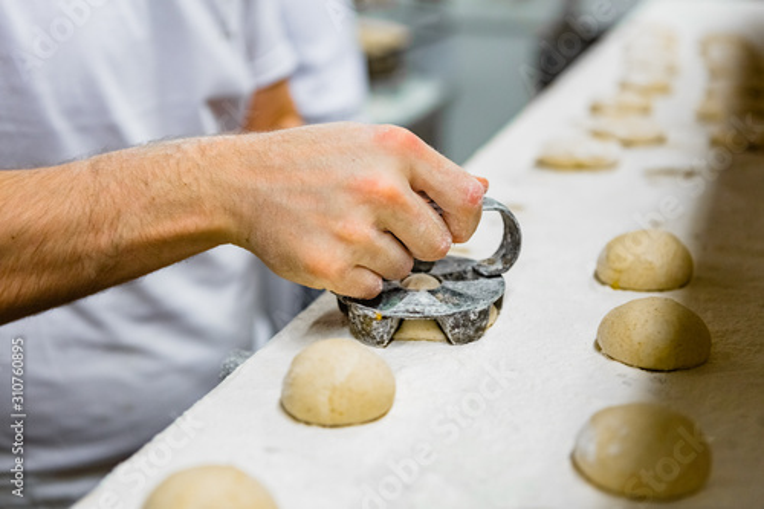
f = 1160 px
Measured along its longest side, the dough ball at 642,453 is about 0.057 m.
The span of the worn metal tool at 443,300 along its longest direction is 0.092 m.
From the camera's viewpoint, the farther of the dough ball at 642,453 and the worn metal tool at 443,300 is the worn metal tool.
